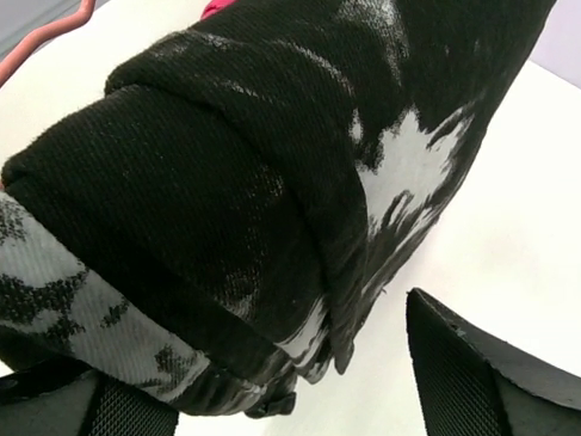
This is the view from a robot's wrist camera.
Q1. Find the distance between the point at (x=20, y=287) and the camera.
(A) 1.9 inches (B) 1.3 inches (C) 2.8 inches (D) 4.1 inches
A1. (C) 2.8 inches

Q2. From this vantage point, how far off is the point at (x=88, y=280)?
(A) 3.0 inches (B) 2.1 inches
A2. (A) 3.0 inches

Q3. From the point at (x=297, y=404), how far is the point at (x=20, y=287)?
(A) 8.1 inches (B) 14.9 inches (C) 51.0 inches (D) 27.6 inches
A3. (B) 14.9 inches

